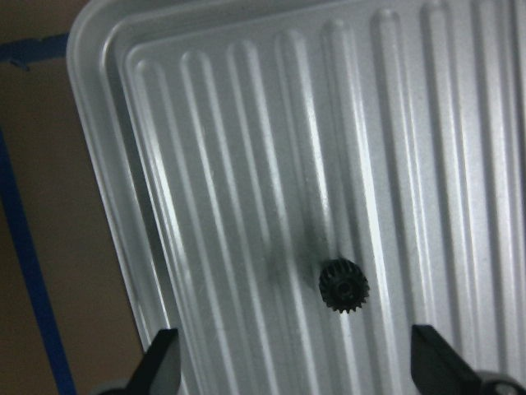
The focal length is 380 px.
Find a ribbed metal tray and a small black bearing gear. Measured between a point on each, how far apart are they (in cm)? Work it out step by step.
Ribbed metal tray: pixel (269, 139), depth ≈ 16.7 cm
Small black bearing gear: pixel (343, 285), depth ≈ 17.0 cm
Difference in the image plane ≈ 7.3 cm
Depth difference = 17.0 − 16.7 = 0.3 cm
Straight-line distance = √(difference in the image plane² + depth difference²) = √(7.3² + 0.3²) = 7.3 cm
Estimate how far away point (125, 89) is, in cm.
16.5
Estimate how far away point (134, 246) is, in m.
0.176
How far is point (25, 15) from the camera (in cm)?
16.3
